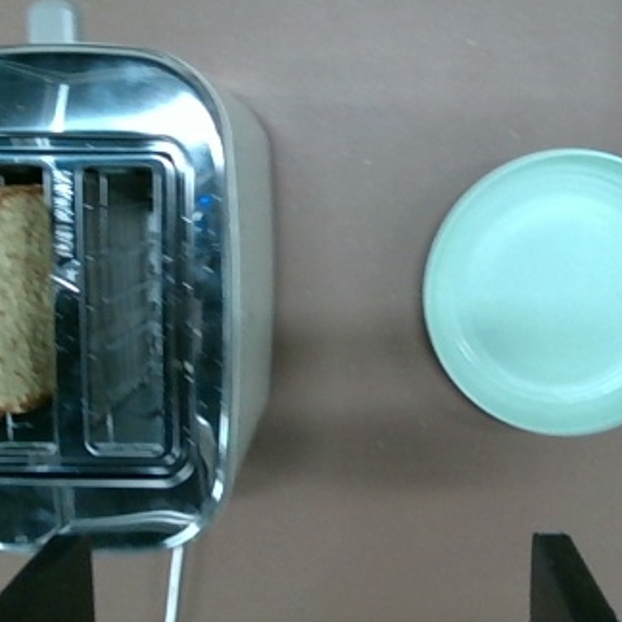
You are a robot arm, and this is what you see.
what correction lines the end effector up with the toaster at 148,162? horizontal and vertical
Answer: left: 9 centimetres / up: 9 centimetres
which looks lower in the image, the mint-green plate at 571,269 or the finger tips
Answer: the finger tips
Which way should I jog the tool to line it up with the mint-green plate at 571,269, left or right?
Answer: right
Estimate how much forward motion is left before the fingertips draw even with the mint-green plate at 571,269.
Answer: ~37 centimetres
